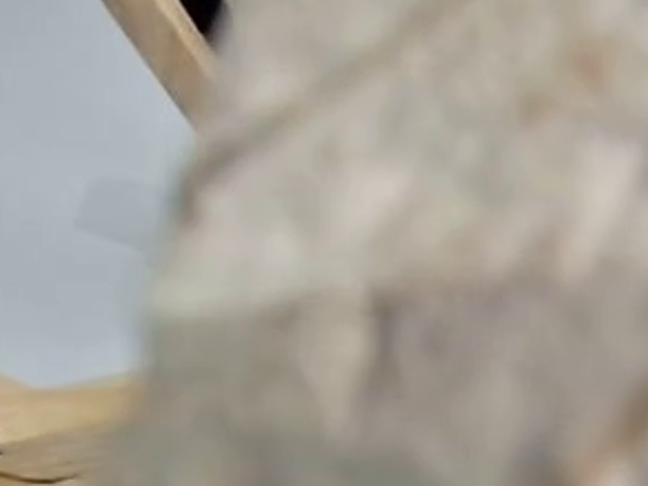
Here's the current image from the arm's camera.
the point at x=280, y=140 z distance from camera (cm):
11.1
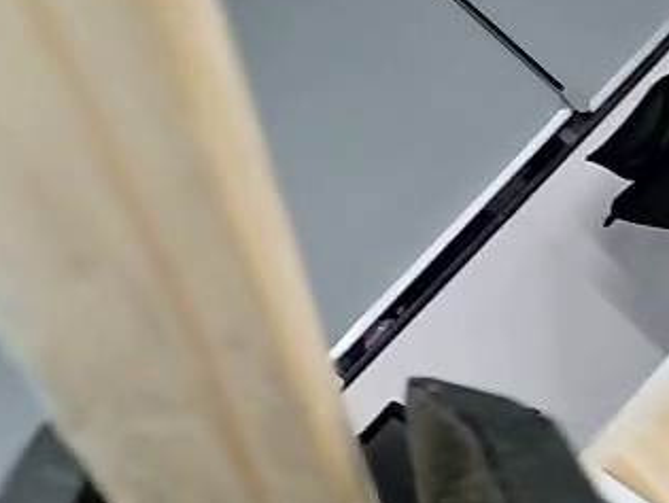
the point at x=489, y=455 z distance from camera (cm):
6.5
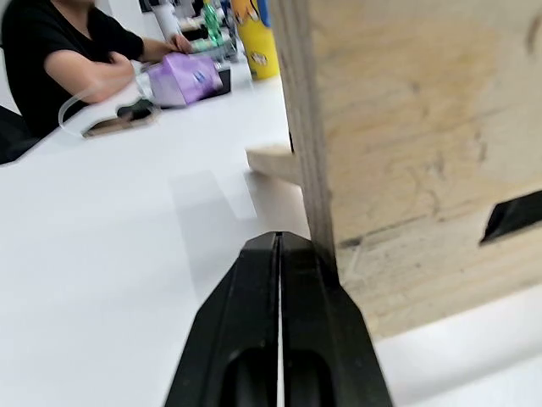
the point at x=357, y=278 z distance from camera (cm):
7.3
